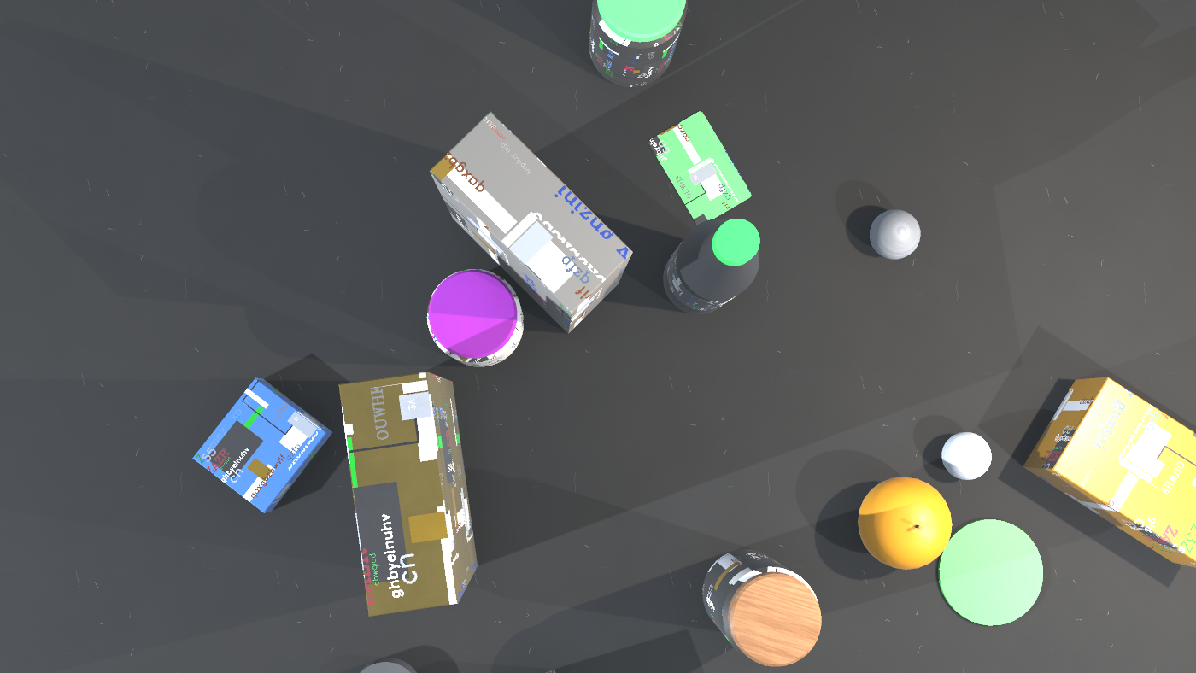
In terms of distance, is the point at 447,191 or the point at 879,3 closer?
the point at 447,191

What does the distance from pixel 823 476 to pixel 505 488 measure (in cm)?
26.9

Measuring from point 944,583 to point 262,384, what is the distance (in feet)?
1.934

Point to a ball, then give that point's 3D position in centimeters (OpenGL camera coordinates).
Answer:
[966,455], at (30.2, -9.8, -103.3)

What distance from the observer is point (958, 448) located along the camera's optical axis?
3.404ft

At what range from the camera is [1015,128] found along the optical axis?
1093 mm

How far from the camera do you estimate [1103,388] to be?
39.96 inches

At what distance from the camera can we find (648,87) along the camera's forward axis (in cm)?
108.4

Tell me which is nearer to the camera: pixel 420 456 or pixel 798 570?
pixel 420 456

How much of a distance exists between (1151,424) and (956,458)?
0.507 feet

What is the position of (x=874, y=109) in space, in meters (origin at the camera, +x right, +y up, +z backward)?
(0.238, 0.196, -1.090)

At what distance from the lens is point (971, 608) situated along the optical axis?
1.060 meters

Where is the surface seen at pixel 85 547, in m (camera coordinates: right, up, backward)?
(-0.423, -0.174, -1.042)

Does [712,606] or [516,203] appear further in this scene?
[712,606]

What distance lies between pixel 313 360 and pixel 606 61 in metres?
0.348

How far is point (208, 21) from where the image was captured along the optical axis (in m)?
1.075

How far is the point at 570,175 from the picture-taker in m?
1.077

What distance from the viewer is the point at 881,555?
3.330 feet
